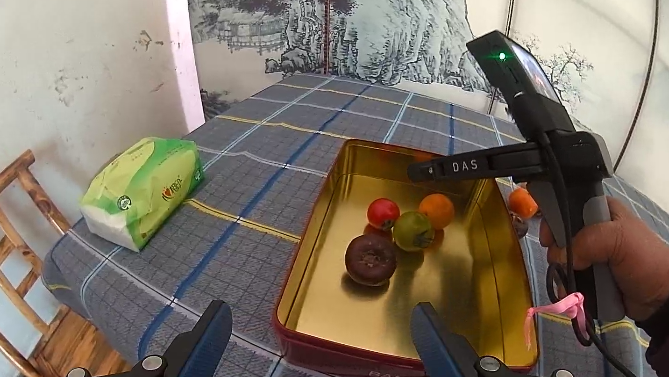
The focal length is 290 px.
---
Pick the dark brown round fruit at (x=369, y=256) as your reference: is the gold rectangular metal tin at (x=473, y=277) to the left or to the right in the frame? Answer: Right.
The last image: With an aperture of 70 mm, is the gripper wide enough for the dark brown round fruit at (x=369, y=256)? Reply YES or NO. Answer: YES.
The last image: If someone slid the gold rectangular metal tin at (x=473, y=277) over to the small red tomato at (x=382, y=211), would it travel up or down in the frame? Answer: Up.
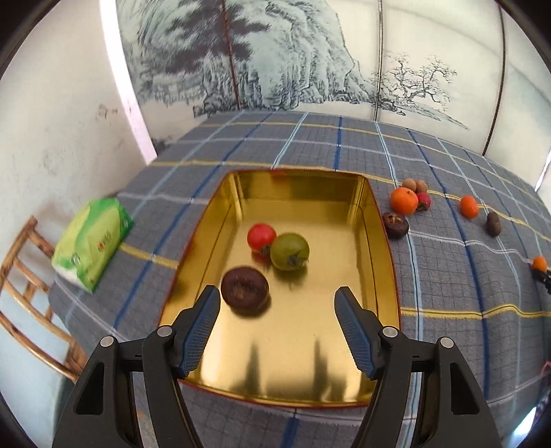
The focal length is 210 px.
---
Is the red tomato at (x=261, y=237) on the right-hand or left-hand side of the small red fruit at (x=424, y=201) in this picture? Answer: Left.
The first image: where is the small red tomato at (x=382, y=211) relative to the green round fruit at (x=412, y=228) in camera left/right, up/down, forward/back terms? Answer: Left by 23 mm / up by 16 mm / forward by 22 mm.
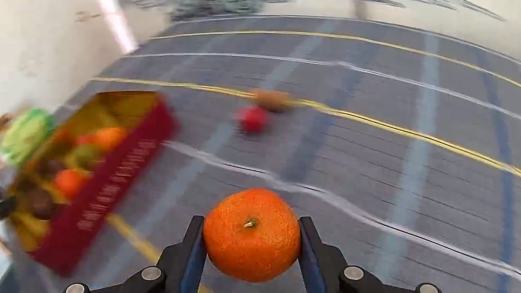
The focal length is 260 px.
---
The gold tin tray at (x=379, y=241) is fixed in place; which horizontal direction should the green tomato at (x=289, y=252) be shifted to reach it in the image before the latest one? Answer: Right.
